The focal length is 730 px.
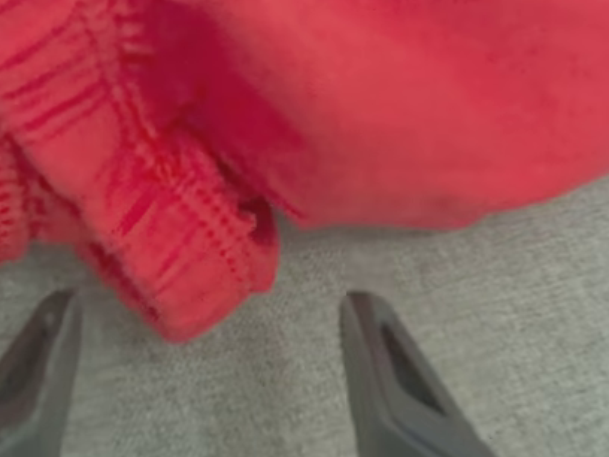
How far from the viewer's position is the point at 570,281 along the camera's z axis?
151 mm

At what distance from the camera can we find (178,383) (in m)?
0.11

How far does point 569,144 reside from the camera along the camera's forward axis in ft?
0.44

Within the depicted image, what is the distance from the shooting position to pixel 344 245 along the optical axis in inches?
5.14

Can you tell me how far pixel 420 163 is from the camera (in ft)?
0.35

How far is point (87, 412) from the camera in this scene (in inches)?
3.93

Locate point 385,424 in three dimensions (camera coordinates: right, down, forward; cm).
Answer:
(0.9, 2.2, 8.1)

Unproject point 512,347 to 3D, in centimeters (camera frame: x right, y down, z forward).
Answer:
(3.7, 2.2, 13.8)

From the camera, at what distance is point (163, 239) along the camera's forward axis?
90 mm

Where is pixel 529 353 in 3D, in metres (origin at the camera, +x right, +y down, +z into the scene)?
(0.041, 0.023, 0.139)

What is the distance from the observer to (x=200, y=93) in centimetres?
9.2

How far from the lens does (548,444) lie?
133 millimetres
